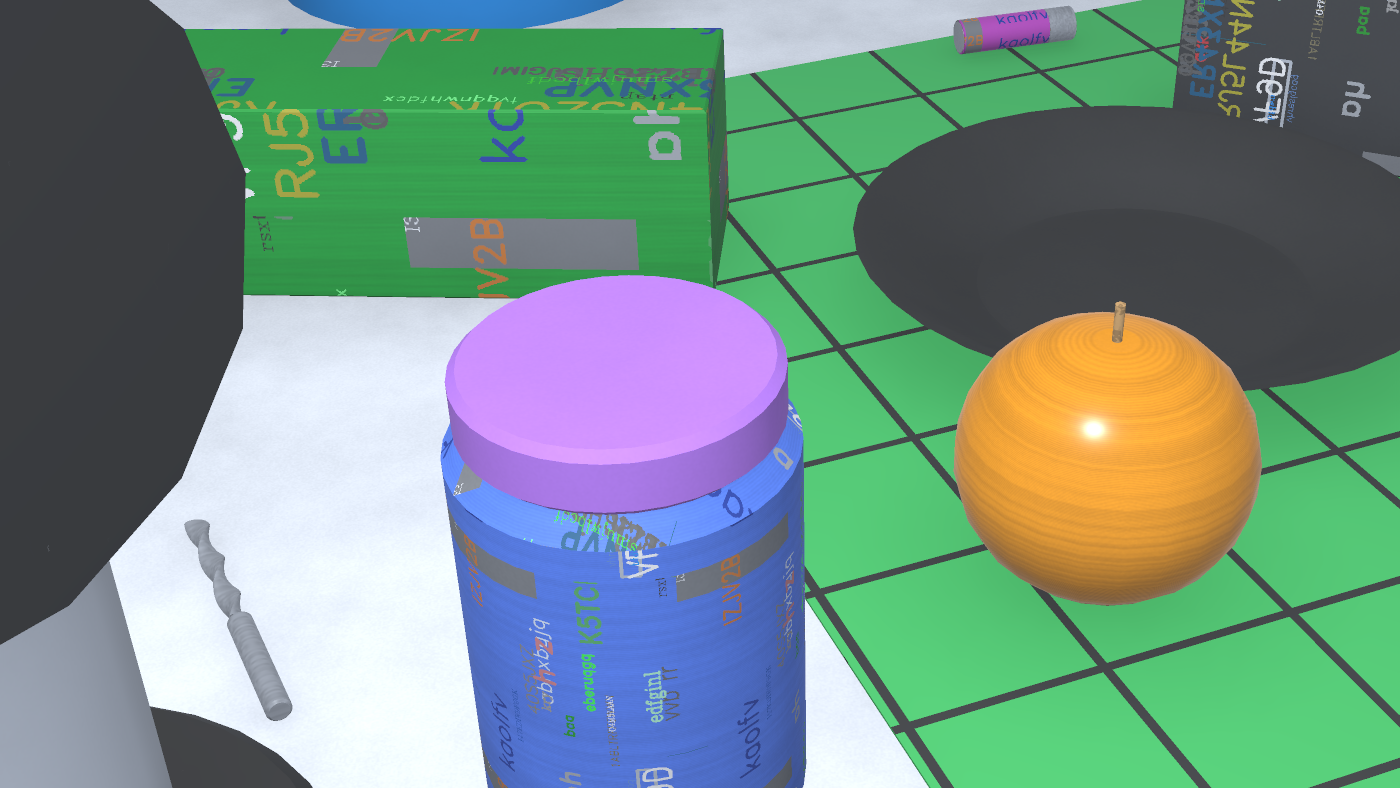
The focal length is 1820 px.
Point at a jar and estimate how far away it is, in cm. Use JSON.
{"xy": [630, 538], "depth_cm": 34.1}
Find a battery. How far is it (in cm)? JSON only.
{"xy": [1014, 29], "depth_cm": 76.1}
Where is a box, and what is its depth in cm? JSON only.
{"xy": [473, 156], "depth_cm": 58.3}
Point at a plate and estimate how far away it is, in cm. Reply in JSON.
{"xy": [1145, 235], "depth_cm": 62.3}
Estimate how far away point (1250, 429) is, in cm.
44.4
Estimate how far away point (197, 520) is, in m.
0.509
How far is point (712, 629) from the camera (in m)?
0.357
